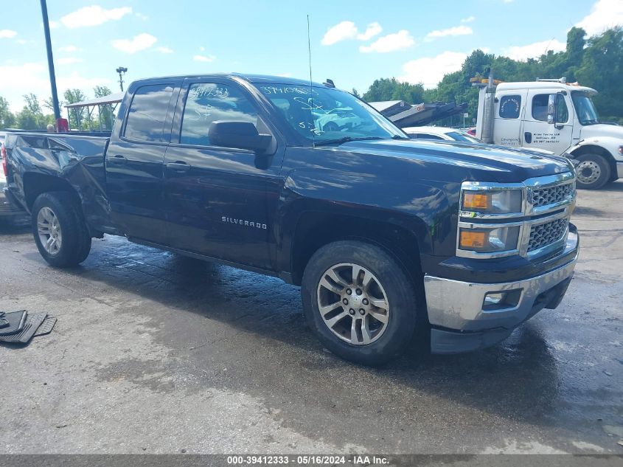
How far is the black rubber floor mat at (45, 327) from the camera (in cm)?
401.2
